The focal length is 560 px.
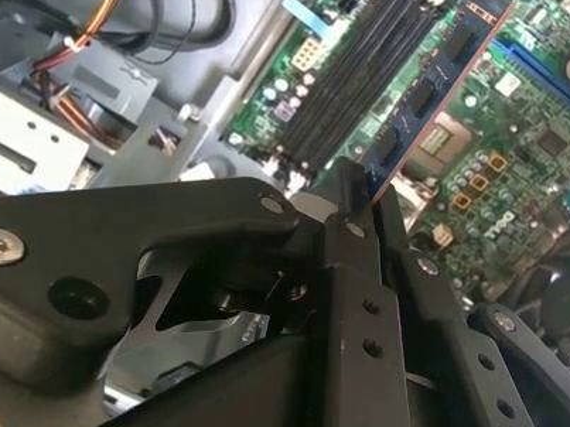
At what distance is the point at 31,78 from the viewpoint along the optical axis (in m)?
0.337

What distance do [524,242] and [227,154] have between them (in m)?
0.231

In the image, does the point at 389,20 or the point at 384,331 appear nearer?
the point at 384,331

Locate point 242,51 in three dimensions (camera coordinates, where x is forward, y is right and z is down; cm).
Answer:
(37.3, -2.7, -10.7)

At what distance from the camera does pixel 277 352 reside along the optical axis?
0.272ft

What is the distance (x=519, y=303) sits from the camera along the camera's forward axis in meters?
0.355

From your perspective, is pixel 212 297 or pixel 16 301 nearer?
pixel 16 301

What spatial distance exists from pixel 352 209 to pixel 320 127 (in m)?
0.248

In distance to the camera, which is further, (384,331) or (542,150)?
(542,150)

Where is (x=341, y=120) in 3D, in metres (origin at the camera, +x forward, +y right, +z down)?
(0.370, 0.038, -0.062)

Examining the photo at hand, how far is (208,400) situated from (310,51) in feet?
0.989

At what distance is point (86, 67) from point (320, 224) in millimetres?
255

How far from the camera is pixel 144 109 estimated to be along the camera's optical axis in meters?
0.366

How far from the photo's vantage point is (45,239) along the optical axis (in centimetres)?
7.8

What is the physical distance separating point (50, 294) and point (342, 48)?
1.002 feet

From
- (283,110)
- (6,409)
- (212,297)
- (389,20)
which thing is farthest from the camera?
(283,110)

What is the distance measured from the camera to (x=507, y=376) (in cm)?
8.7

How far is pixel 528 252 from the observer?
0.412m

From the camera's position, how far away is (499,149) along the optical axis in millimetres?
375

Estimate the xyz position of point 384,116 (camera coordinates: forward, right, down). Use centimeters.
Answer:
(37.2, 6.7, -6.5)

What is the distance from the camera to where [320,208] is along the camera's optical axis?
5.19 inches

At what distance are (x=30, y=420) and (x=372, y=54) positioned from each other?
1.043 feet

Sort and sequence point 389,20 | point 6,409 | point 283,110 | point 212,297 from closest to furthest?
1. point 6,409
2. point 212,297
3. point 389,20
4. point 283,110
